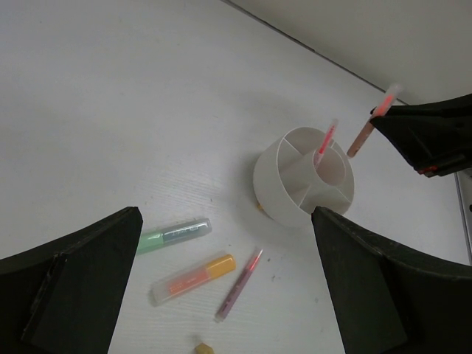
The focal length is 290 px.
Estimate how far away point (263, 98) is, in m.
0.553
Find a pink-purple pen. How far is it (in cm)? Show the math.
Location: (231, 298)
Edges: (217, 321), (261, 249)
Size in the image = √((261 - 217)² + (321 - 249)²) = 84 px
Actual size ≈ 12.2 cm
Distance from the camera = focal length × actual size / size in the image = 290 × 12.2 / 84 = 42.1 cm
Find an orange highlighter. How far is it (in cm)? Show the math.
Location: (174, 285)
Edges: (153, 295), (233, 259)
Size in the image = √((233 - 153)² + (295 - 259)²) = 88 px
Actual size ≈ 11.5 cm
Distance from the camera = focal length × actual size / size in the image = 290 × 11.5 / 88 = 37.9 cm
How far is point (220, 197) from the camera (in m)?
0.450
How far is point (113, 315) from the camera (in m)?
0.118
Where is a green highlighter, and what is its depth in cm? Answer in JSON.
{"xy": [167, 236], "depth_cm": 38.3}
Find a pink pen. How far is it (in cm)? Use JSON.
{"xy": [317, 158], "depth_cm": 41.1}
